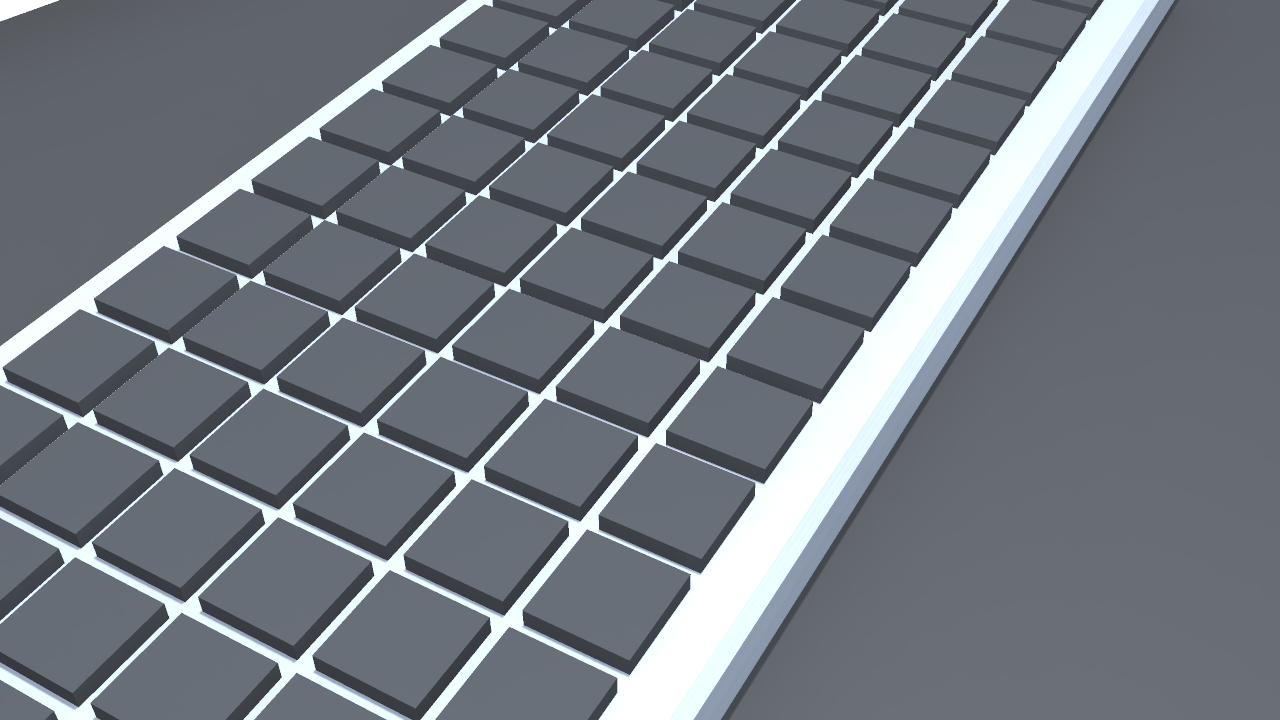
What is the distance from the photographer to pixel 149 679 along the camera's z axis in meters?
0.184

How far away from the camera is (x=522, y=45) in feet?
0.981

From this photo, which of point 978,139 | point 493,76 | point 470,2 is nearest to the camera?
point 978,139

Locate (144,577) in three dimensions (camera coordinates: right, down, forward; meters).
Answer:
(-0.066, 0.029, 0.199)

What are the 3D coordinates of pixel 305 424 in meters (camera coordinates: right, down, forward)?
(-0.049, 0.009, 0.218)

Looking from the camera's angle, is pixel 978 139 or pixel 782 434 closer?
pixel 782 434

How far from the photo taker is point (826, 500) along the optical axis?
0.211 meters

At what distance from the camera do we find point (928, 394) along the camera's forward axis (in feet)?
0.807

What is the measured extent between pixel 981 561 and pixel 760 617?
0.041 meters

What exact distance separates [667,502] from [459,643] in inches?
1.41

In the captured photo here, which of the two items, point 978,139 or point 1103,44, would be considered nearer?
point 978,139

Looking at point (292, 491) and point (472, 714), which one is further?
point (292, 491)

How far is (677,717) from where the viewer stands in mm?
184

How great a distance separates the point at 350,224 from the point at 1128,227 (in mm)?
144

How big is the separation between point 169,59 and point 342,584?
0.176 metres

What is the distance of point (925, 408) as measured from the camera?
0.244 meters

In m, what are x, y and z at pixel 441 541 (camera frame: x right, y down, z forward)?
(-0.027, 0.024, 0.201)

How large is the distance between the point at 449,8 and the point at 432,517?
17.2 cm

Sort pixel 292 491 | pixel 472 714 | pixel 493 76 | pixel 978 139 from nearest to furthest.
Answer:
pixel 472 714 < pixel 292 491 < pixel 978 139 < pixel 493 76

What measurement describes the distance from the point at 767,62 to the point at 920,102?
0.101 feet

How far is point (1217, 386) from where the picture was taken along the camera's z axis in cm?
24.7

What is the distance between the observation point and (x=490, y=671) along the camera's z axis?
18.5 cm

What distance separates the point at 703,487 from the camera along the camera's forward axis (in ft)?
0.681
